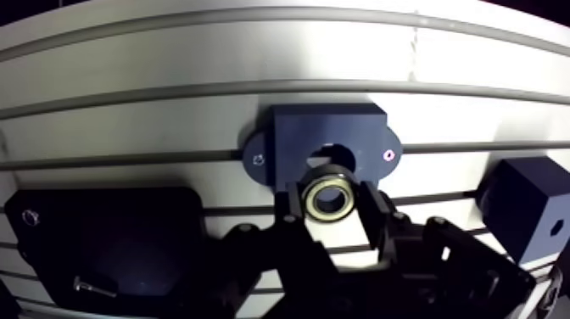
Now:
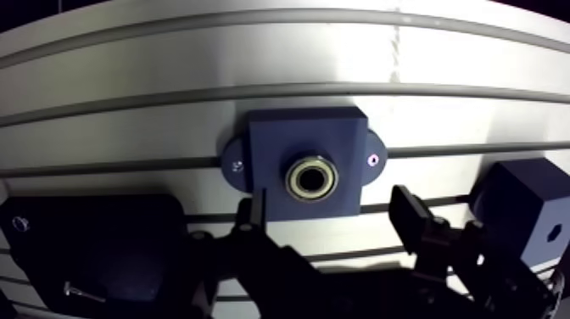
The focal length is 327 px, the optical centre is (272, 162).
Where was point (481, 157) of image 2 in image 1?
[488, 154]
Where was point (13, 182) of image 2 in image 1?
[23, 175]
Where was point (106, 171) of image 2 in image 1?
[122, 164]
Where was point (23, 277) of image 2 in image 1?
[30, 272]
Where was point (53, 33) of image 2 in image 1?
[70, 22]
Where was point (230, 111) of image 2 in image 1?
[252, 105]
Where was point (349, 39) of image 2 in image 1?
[371, 38]
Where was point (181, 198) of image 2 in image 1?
[199, 191]
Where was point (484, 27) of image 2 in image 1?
[495, 30]
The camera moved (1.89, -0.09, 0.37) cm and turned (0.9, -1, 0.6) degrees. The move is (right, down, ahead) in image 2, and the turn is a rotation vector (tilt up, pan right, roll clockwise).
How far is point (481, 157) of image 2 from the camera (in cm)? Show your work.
Same point in image 1: (488, 154)
Lens distortion: too large to triangulate
Depth by eye ≈ 24.2 cm
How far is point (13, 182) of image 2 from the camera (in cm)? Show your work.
Same point in image 1: (23, 175)
Lens distortion: too large to triangulate
Depth by eye ≈ 23.4 cm
